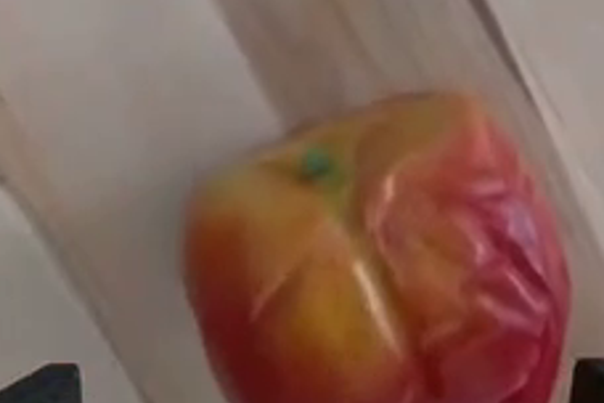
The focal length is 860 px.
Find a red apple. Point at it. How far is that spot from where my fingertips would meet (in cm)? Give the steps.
Where the fingertips would meet: pixel (346, 390), depth ~ 10.9 cm
Red apple: pixel (380, 287), depth ~ 11.8 cm
Forward = object depth - fingertip depth = 11.8 - 10.9 = 0.9 cm
Right of the fingertips ~ 0.6 cm
Down from the fingertips ~ -1.3 cm
Total distance = sqrt(forward**2 + right**2 + down**2) = sqrt(0.9**2 + 0.6**2 + (-1.3)**2) = 1.7 cm
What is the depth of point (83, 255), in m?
0.17
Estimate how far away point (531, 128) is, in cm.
17.0
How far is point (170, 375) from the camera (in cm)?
18.1
